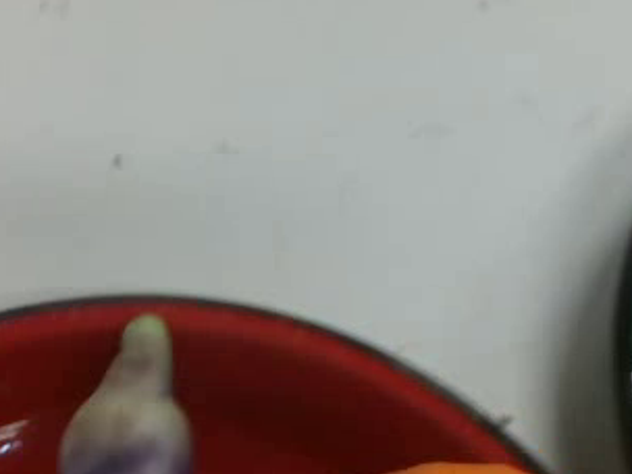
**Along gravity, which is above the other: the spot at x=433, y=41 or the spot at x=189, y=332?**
The spot at x=189, y=332 is higher.

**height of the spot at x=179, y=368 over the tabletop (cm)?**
It's 2.8 centimetres up.

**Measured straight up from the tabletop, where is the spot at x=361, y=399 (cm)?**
It's 3.0 centimetres up.

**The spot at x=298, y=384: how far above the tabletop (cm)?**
Its height is 2.8 centimetres.

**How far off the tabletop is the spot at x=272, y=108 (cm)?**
It's 0.0 centimetres up.

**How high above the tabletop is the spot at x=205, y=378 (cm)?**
Its height is 2.5 centimetres.

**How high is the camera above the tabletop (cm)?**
It's 29.3 centimetres up.

